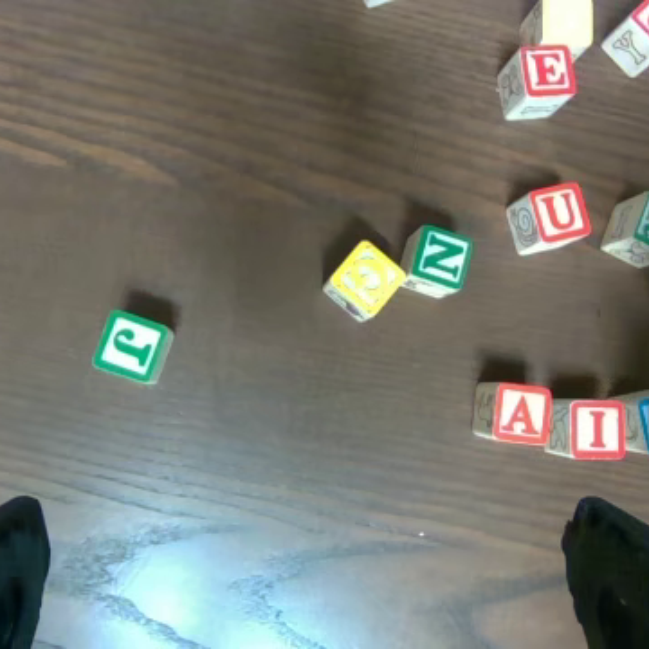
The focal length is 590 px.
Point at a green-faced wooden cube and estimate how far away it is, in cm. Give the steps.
Location: (136, 343)
Endpoints: (101, 337), (164, 358)
Apparent size = √((164 - 101)² + (358 - 337)²) = 66 px
Real size ≈ 3.3 cm
Distance = focal length × real size / apparent size = 590 × 3.3 / 66 = 29.5 cm
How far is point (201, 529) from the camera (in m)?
0.315
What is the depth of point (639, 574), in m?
0.073
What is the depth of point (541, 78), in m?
0.326
